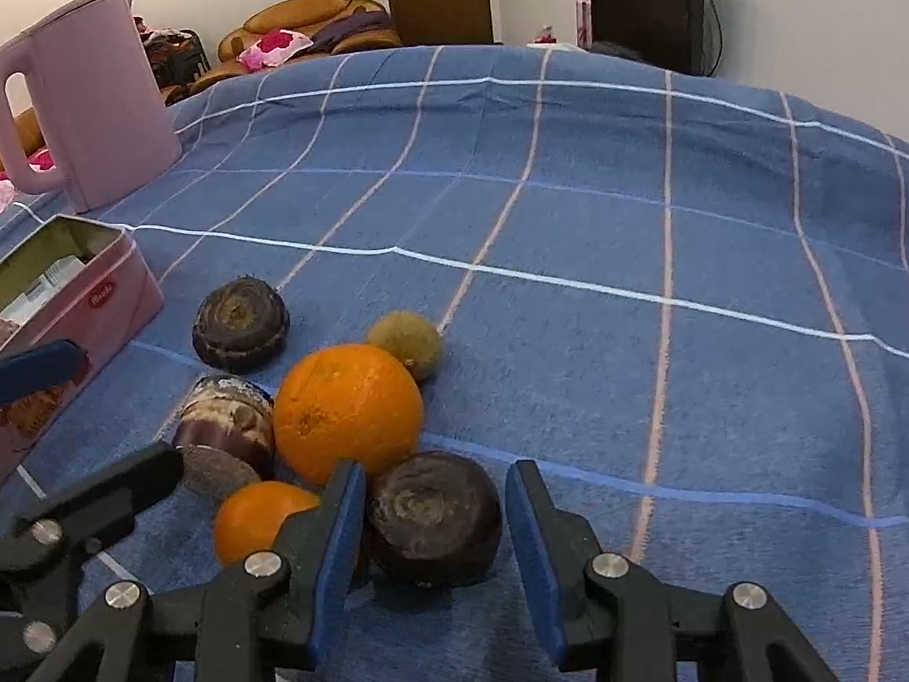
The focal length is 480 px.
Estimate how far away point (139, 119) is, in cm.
36.6
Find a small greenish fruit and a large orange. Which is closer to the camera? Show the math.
Small greenish fruit: at (407, 345), depth ≈ 16.3 cm
Large orange: at (349, 415), depth ≈ 12.8 cm
Depths: 12.8 < 16.3
Answer: large orange
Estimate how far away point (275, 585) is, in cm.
7.1
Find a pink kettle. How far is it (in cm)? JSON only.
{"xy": [83, 94], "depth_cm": 31.0}
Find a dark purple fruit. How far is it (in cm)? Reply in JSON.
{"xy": [432, 531], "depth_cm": 10.7}
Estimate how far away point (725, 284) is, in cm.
19.2
